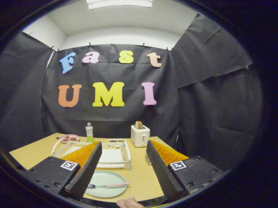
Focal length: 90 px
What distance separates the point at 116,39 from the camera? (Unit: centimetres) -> 111.0
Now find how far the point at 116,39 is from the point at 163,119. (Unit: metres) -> 1.550
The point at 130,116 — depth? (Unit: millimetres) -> 1015
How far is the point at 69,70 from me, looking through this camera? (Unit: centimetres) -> 85.5
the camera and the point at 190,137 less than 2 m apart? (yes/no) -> Yes.
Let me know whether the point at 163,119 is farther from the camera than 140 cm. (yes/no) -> No.
